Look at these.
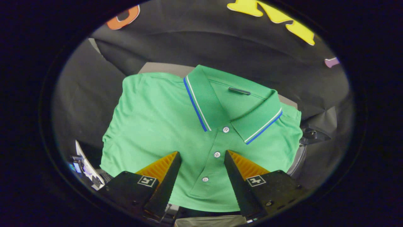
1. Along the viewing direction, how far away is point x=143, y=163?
0.121 m or so.
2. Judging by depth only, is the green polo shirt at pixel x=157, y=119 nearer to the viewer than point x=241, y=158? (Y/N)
N.
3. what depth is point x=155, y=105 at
0.144 m from the camera.
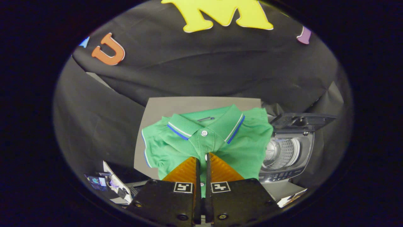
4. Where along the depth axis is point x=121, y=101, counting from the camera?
I'd estimate 0.678 m.
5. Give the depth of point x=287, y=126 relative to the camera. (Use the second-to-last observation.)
Estimated at 0.135 m.
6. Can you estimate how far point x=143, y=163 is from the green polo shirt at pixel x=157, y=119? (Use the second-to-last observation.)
Close to 0.085 m.
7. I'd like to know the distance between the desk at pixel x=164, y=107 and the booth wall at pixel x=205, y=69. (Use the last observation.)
The distance is about 0.394 m.
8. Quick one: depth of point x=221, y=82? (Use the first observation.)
About 0.143 m.
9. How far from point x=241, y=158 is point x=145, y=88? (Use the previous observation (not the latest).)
Straight line: 0.195 m.
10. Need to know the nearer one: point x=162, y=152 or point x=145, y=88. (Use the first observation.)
That would be point x=162, y=152.
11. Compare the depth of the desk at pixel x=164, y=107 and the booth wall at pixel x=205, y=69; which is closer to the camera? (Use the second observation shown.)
The desk is closest.
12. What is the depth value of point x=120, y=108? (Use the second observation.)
0.679 m from the camera.
